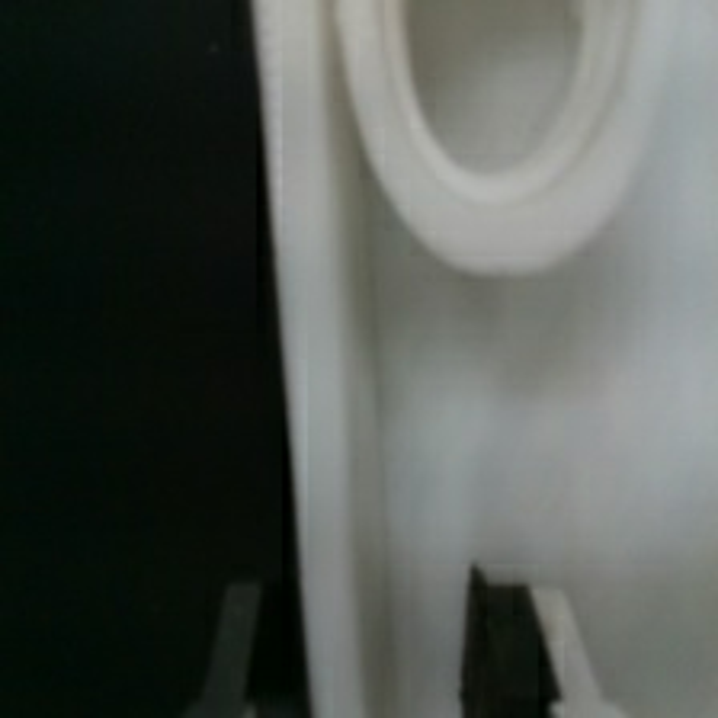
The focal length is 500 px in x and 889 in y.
Is the spot at pixel (193, 597) set back farther from the camera than the spot at pixel (584, 431)?
A: Yes
B: No
=> A: Yes
Compared with the spot at pixel (126, 36), is the spot at pixel (347, 174) closer to the camera?
A: No
B: Yes
=> B: Yes
How far off is the spot at pixel (193, 597) from the spot at pixel (152, 687)?
A: 35mm
B: 71mm
C: 143mm
D: 17mm
=> D: 17mm
Going by depth from the camera, is the spot at pixel (479, 136) the nearer one relative to the spot at pixel (46, 190)?
A: Yes
B: No
=> A: Yes
Along the viewing direction, how far away is the spot at pixel (152, 687)?
A: 115mm
B: 520mm
C: 54mm
D: 245mm
=> A: 115mm
What is the true 3D distance from the spot at pixel (584, 431) to the spot at pixel (347, 174)?
A: 44mm
B: 66mm
=> A: 44mm
